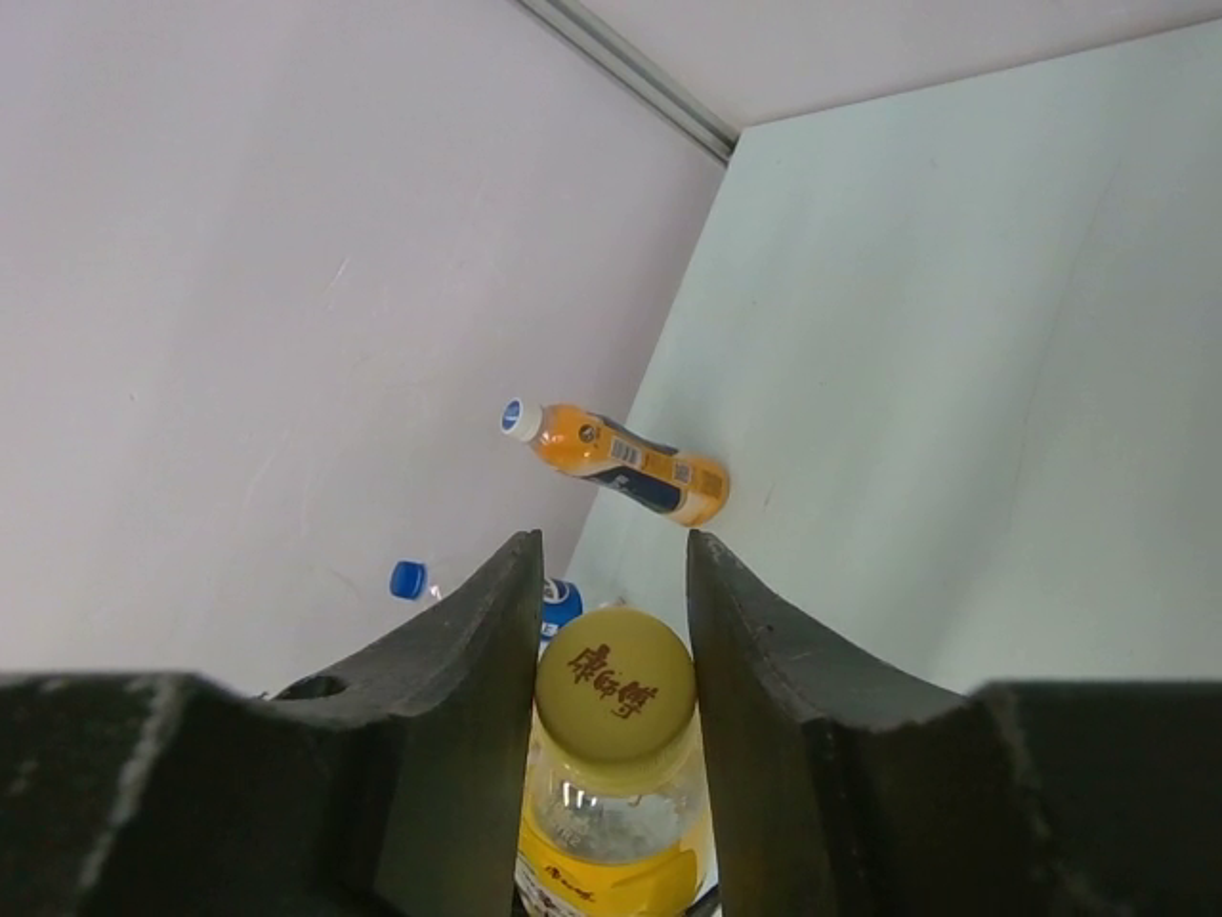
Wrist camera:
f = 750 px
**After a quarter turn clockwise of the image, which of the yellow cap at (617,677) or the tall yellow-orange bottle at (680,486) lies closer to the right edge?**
the tall yellow-orange bottle

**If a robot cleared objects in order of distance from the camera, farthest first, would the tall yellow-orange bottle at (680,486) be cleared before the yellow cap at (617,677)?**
yes

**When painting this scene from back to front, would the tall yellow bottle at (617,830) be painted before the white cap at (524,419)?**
no

